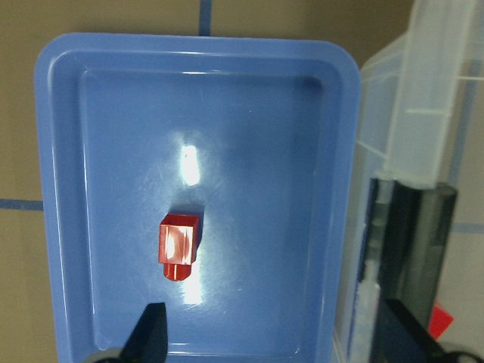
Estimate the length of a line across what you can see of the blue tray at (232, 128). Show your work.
Real size ≈ 26.2 cm
Edge pixels: (44, 198), (346, 198)
Apparent size = 346 - 44 = 302 px
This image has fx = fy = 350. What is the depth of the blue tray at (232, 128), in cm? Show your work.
Depth = focal length × real size / apparent size = 350 × 26.2 / 302 = 30.4 cm
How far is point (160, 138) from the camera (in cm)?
32.0
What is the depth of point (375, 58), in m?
0.299
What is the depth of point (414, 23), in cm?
15.2
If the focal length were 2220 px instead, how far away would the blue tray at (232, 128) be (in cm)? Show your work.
Depth = focal length × real size / apparent size = 2220 × 26.2 / 302 = 192.6 cm
